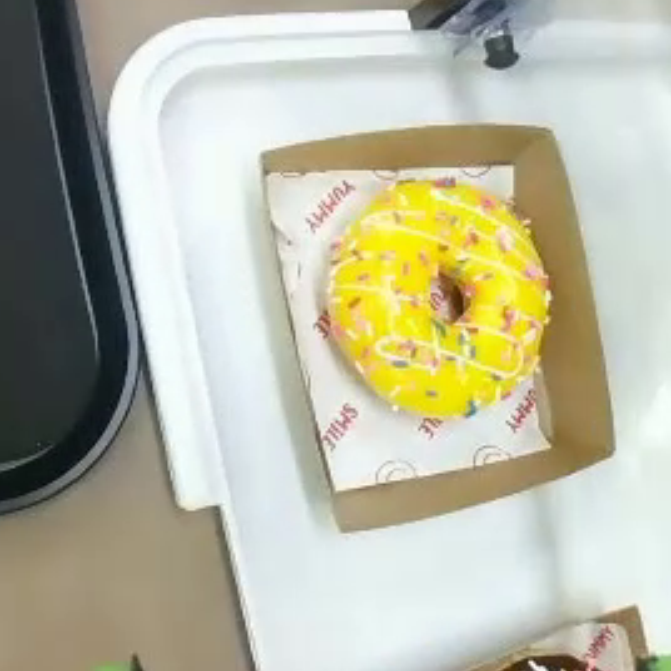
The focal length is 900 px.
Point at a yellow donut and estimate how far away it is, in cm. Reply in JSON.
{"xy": [431, 366], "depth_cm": 33.1}
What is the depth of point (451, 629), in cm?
37.4
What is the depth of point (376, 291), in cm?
32.3
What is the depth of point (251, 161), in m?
0.341
